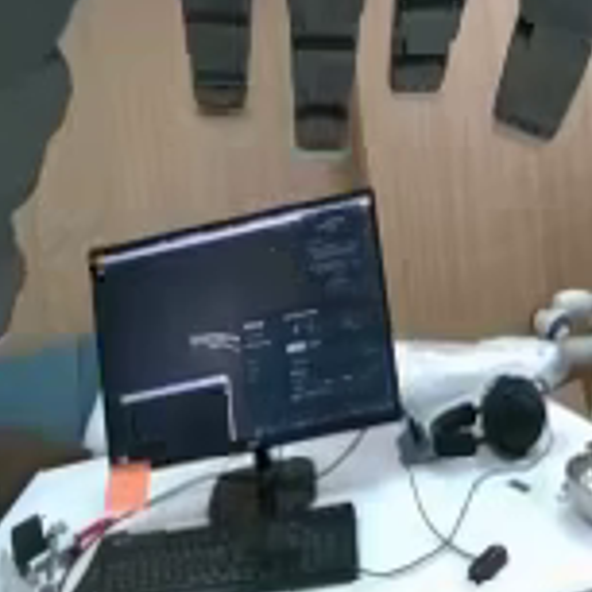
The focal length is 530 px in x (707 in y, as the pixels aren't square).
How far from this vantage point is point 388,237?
2478mm

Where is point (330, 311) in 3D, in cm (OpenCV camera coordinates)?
(6.4, 2.1, 97.1)

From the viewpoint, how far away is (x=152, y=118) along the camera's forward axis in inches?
99.69

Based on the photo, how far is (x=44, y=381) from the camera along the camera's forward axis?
2379 millimetres

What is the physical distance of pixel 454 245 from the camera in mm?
2524

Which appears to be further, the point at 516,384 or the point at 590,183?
the point at 590,183

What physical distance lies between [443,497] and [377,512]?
0.11 m

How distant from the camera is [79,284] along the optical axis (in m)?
2.57

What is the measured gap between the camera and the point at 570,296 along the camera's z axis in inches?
98.19

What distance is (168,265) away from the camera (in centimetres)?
98.1

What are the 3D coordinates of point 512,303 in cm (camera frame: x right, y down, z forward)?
(105.8, 2.7, 258.5)

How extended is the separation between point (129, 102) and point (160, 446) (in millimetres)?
1872

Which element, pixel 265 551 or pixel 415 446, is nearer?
pixel 265 551

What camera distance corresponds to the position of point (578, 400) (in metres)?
2.04

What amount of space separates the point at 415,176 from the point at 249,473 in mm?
1714

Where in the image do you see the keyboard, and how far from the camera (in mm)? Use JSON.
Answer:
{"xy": [214, 559], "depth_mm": 824}

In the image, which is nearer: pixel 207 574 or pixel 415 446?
pixel 207 574

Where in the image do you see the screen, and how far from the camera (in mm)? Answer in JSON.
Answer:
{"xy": [245, 330], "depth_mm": 974}

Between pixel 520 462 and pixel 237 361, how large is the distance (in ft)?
1.71
